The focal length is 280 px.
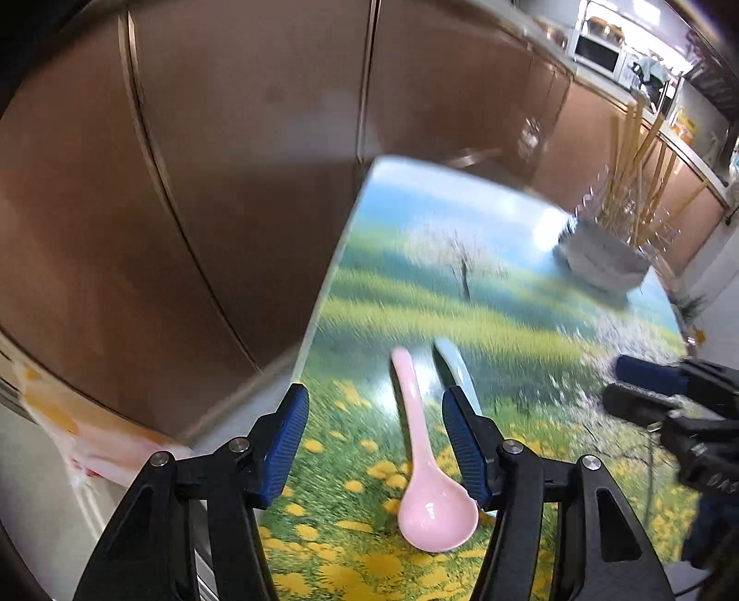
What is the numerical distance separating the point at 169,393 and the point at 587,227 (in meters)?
0.61

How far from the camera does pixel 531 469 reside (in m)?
0.06

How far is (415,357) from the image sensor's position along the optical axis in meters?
0.21

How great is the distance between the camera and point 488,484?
65 mm

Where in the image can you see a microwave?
[596,50]

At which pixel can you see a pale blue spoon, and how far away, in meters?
[455,370], 0.197 meters

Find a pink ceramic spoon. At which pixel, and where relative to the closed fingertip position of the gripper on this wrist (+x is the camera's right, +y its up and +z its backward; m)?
[425, 467], offset (0.031, -0.058, -0.024)

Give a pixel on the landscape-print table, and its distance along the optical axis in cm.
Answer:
(462, 296), 24.6 cm

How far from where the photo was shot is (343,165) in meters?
0.33

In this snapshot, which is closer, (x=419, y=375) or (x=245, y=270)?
(x=419, y=375)

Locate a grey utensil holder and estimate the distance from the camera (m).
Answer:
[605, 258], 0.238 m

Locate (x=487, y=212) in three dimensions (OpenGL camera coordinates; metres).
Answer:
(0.144, 0.131, -0.329)

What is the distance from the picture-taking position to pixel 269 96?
0.635ft

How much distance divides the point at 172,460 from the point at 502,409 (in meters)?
0.20

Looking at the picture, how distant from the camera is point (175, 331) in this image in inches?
11.43

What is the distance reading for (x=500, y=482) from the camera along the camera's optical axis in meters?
0.07

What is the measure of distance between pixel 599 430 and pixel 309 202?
407mm

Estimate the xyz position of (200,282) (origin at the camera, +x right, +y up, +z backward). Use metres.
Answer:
(-0.201, 0.038, -0.283)

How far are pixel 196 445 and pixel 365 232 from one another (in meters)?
0.52

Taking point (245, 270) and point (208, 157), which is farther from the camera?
point (245, 270)

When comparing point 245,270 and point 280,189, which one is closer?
point 280,189

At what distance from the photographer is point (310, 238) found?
38.2cm
